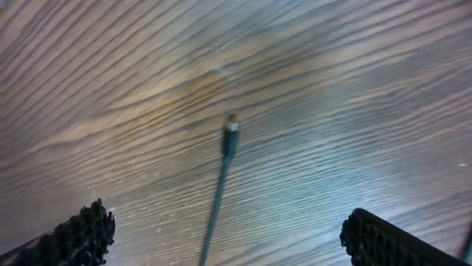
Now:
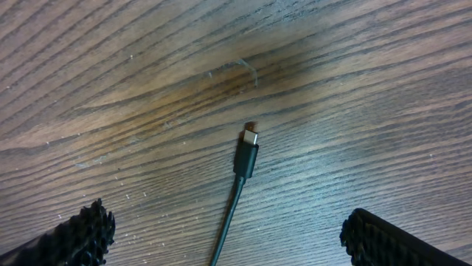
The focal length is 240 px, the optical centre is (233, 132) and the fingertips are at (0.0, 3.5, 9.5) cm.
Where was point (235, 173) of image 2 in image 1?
[223, 154]
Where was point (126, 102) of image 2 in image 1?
[139, 103]
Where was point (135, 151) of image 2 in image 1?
[147, 140]
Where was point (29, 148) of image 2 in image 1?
[70, 141]
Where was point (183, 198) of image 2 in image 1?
[185, 176]
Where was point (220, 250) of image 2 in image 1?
[215, 220]
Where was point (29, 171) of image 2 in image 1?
[70, 159]
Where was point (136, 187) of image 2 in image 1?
[149, 168]
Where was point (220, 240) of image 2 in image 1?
[214, 211]
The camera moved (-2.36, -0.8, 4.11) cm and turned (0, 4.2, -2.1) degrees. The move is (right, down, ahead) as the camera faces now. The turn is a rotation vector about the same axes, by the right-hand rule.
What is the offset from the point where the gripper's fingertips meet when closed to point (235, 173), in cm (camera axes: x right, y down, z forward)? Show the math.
Same point in image 1: (223, 154)
Lens distortion: small
With the camera's turn undone = (223, 154) rotated by (0, -4.2, 2.1) degrees = (204, 153)
Shift in x = 204 - 235 = -31 px
Pixels from centre = 204 - 233 = -29 px
Depth = (focal length * move right - pixels from centre * move ahead) / shift = (240 * (-2.36) - (-29) * 4.11) / (-31) = (-566.4 - (-119.19)) / (-31) = -447.21 / (-31) = 14.4 cm
Right of the camera = (x - centre x) * depth / focal length = (235 - 233) * 14.4 / 240 = 0.1 cm
Down from the camera = (y - centre y) * depth / focal length = (173 - 132) * 14.4 / 240 = 2.5 cm
Offset = (right, down, depth) - fingertips = (0.1, 2.5, 14.4) - (0.0, 3.5, 9.5) = (0.1, -1.0, 4.9) cm
Is that point where the fingertips would close? no
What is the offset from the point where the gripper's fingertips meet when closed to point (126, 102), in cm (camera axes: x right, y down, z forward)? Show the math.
Same point in image 1: (139, 103)
Lens distortion: small
With the camera's turn undone = (139, 103) rotated by (0, -4.2, 2.1) degrees = (119, 98)
Shift in x = 119 - 126 = -7 px, too small to triangulate
Depth by eye: about 14.0 cm
Right of the camera = (x - centre x) * depth / focal length = (126 - 233) * 14.0 / 240 = -6.2 cm
Down from the camera = (y - centre y) * depth / focal length = (102 - 132) * 14.0 / 240 = -1.8 cm
Offset = (right, down, depth) - fingertips = (-6.2, -1.8, 14.0) - (0.0, 3.5, 9.5) = (-6.2, -5.3, 4.5) cm
Is that point where the fingertips would close? no
